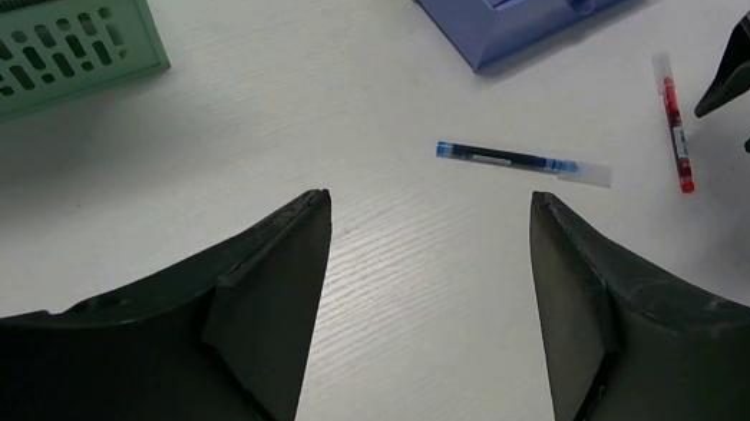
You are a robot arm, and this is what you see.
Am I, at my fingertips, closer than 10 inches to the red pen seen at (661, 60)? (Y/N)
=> N.
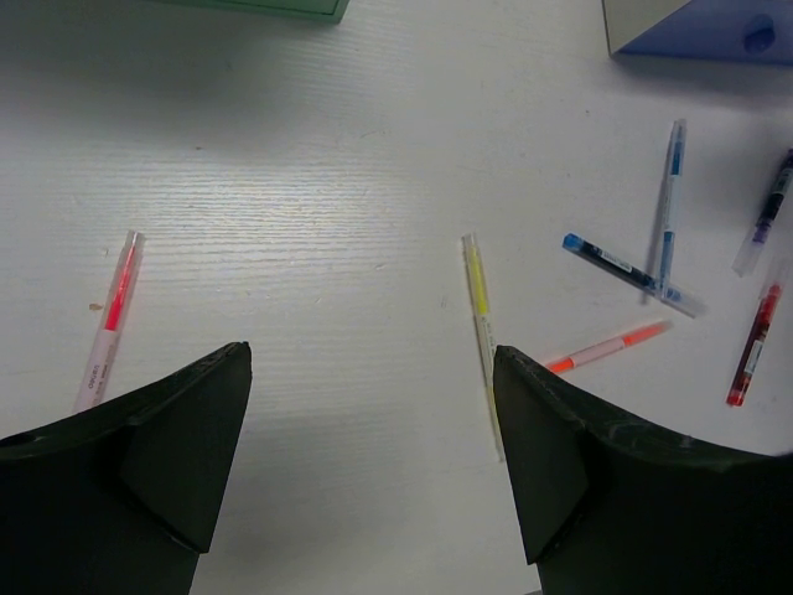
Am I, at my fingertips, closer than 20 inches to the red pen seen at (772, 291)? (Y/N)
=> Y.
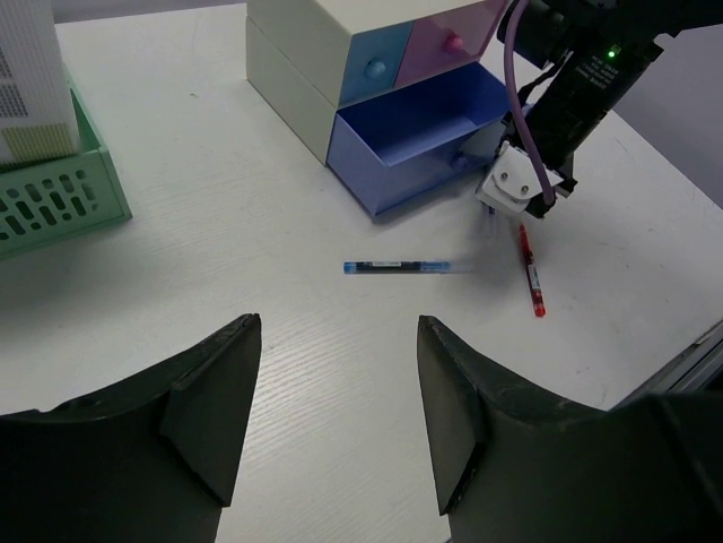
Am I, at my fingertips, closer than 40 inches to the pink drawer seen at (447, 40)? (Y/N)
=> Y.
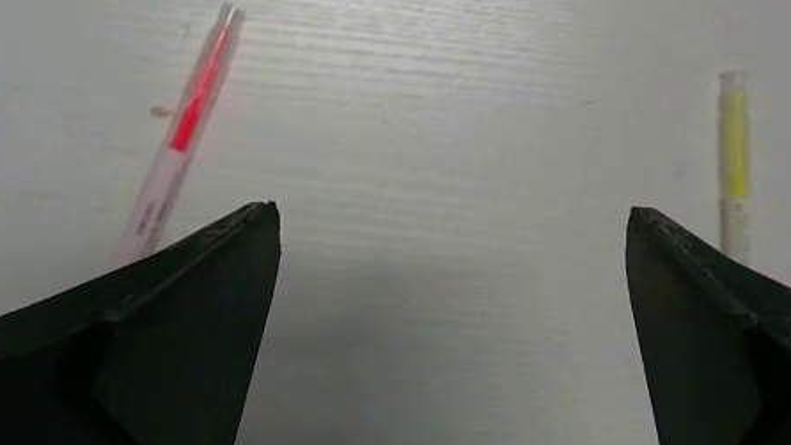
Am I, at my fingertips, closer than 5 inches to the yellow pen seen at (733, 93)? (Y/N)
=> N.
